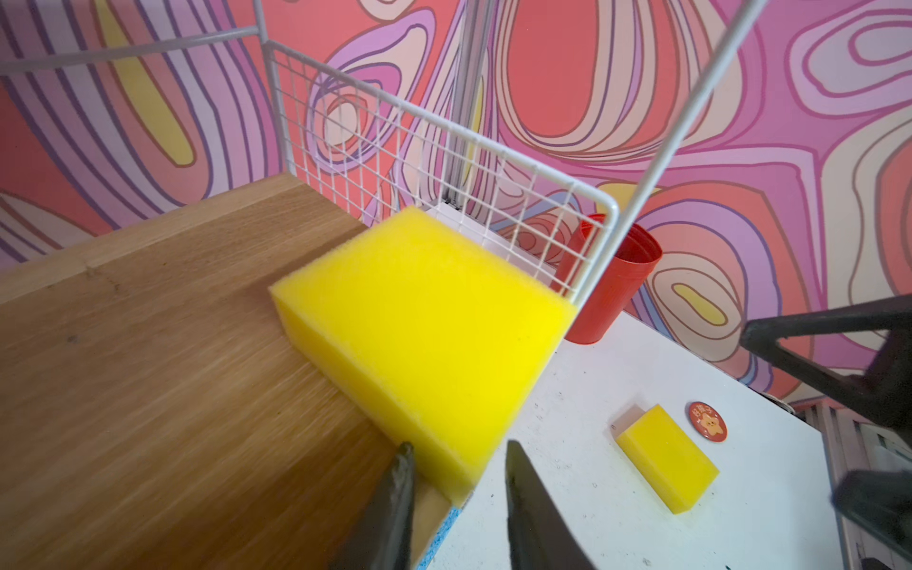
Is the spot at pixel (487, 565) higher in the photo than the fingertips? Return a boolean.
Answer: False.
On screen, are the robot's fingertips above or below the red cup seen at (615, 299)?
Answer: In the image, the robot's fingertips are below the red cup seen at (615, 299).
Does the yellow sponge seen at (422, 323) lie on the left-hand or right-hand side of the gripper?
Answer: Easy: left.
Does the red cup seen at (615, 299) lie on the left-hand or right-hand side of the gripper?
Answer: Easy: right.
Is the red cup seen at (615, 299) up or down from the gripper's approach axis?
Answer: Go down.
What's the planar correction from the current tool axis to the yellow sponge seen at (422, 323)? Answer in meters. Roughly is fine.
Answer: You'd move 0.01 m left and 0.03 m up.
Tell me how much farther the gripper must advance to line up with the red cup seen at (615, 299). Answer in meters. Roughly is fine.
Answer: 0.30 m in the pointing direction.
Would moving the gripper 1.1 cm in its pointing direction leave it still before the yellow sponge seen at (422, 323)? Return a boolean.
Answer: True
